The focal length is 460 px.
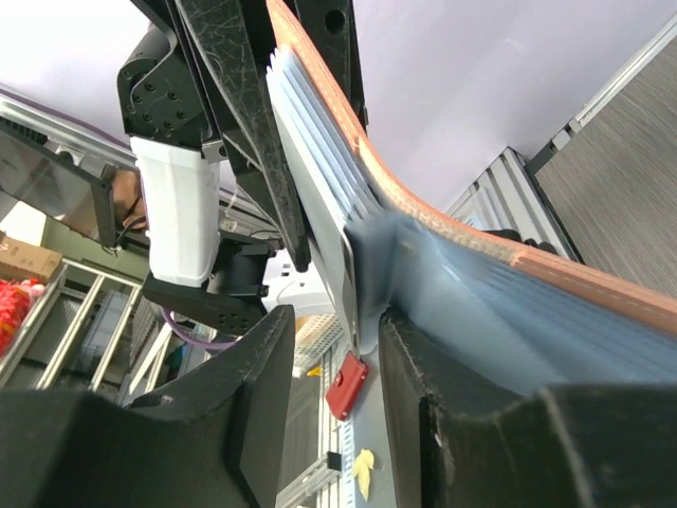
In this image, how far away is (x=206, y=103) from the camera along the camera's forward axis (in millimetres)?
221

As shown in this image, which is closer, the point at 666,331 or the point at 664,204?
the point at 666,331

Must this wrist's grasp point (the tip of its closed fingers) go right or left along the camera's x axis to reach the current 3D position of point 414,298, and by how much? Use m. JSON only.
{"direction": "right", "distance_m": 0.022}

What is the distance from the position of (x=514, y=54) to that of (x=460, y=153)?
15.8 cm

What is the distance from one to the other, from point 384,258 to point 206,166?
246 millimetres

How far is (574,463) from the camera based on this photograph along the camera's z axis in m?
0.031

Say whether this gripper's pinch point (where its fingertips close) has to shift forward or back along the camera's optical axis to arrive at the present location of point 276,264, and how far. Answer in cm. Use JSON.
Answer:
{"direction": "forward", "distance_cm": 32.5}

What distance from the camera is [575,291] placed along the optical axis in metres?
0.099

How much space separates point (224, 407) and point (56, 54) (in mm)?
701

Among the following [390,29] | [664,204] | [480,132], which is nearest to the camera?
[664,204]

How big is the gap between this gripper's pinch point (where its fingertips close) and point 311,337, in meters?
0.835

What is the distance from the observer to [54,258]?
3.742 m

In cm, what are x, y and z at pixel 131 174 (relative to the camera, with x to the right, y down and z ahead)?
(-30.4, -11.8, 67.6)

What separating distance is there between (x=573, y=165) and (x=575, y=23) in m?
0.185

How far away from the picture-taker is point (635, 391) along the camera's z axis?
3.4cm

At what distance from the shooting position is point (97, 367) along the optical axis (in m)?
3.651

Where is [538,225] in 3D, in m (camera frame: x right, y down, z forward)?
(0.254, -0.035, 0.576)

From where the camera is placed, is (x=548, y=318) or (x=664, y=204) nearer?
(x=548, y=318)

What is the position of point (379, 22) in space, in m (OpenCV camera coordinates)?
(0.052, -0.293, 0.580)

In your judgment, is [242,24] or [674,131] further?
[674,131]

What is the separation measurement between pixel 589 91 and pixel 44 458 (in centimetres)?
75.2

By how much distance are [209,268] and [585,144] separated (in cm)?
46.9

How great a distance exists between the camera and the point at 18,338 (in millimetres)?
3390

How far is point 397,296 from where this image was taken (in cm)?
13.4

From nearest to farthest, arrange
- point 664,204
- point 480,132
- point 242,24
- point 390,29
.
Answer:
point 242,24
point 664,204
point 390,29
point 480,132

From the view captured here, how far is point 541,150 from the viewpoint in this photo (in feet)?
2.157

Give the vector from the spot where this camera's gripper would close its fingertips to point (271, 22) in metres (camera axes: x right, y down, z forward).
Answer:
(-0.022, -0.101, 0.012)
